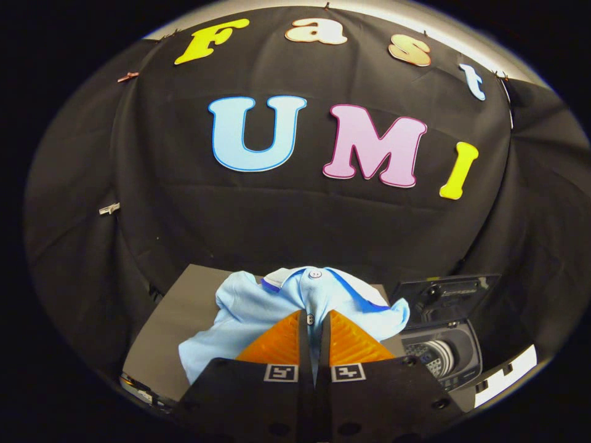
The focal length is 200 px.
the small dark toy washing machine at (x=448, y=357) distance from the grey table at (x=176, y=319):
77.5 centimeters.
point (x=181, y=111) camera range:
56.4 centimeters.
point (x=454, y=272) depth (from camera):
86.0 centimeters.
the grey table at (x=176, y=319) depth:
25.0 centimeters.
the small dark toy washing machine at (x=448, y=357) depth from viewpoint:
35.7 centimeters.
